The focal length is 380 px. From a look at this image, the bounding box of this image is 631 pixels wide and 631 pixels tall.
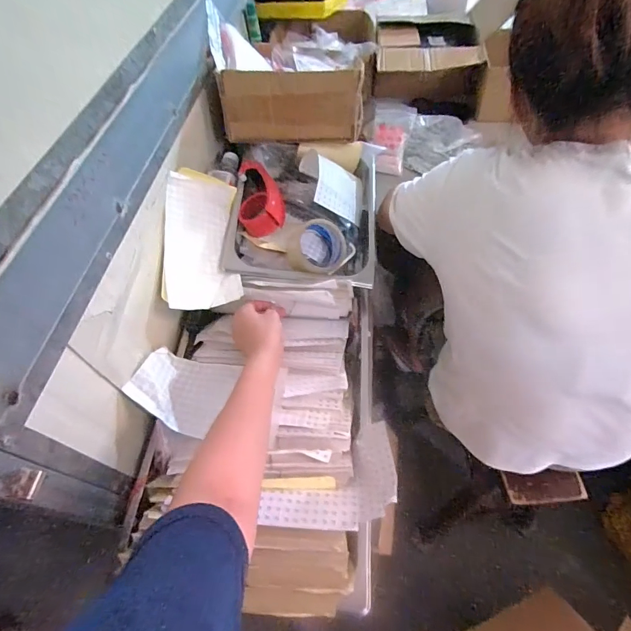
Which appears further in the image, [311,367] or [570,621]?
[570,621]

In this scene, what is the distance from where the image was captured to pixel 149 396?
0.525m

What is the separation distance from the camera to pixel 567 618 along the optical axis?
794 mm

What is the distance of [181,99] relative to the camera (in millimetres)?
626

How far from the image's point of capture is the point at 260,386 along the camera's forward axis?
18.72 inches

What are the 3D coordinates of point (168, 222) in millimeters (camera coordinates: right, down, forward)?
(-230, -145, 601)

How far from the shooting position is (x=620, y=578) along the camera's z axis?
42.43 inches

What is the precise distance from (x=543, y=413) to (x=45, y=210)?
0.655 meters

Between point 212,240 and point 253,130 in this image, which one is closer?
point 212,240

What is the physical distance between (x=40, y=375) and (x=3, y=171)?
0.614 feet

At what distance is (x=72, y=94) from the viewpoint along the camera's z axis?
409 mm

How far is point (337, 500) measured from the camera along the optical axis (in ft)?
1.572

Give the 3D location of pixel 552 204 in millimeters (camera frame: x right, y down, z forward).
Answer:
(278, -130, 452)

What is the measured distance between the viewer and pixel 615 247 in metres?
0.439

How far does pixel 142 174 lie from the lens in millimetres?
525

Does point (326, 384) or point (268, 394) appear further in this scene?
point (326, 384)

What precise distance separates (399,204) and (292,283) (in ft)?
0.751

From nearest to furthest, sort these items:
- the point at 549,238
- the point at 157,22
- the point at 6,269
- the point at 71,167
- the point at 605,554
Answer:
1. the point at 6,269
2. the point at 71,167
3. the point at 549,238
4. the point at 157,22
5. the point at 605,554

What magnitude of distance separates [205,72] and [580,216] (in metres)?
0.661

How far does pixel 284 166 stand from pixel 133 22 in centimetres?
33.4

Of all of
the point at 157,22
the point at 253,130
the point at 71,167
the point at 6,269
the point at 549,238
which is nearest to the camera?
the point at 6,269

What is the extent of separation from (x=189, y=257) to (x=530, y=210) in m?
0.485

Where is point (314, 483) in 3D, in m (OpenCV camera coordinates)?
(-0.002, 0.218, 0.500)
